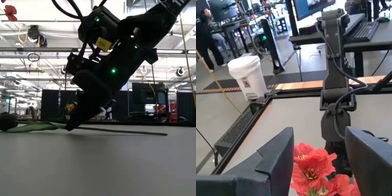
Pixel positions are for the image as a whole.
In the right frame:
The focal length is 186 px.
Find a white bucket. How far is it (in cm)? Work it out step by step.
Position in the image: (248, 77)
Endpoints: (236, 81), (262, 73)
Apparent span = √((262 - 236)² + (81 - 73)²) = 27 px
Physical span ≈ 41.0 cm
Distance = focal length · physical span / apparent span = 186 · 41.0 / 27 = 282.4 cm
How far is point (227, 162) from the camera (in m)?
0.638
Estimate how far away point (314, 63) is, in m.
3.610
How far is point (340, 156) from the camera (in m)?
0.389
